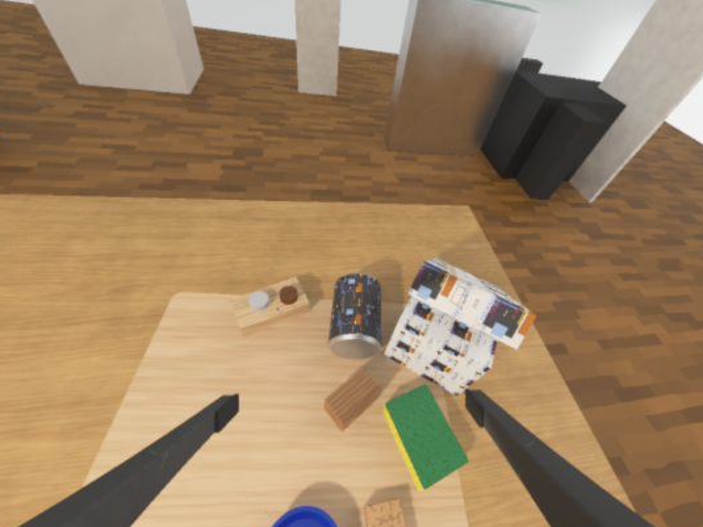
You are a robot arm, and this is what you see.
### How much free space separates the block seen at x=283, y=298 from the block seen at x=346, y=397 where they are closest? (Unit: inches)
5

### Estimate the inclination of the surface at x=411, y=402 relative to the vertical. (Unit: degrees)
90

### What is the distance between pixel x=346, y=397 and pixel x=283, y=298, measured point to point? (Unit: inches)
7

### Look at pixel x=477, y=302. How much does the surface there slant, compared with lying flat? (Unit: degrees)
49

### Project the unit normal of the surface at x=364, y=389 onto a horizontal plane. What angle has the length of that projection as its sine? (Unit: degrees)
0

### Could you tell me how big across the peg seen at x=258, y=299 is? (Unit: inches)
1

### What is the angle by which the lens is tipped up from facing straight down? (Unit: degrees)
41

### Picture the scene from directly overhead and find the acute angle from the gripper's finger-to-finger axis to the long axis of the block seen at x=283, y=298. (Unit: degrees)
30

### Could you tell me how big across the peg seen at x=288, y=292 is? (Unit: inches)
1

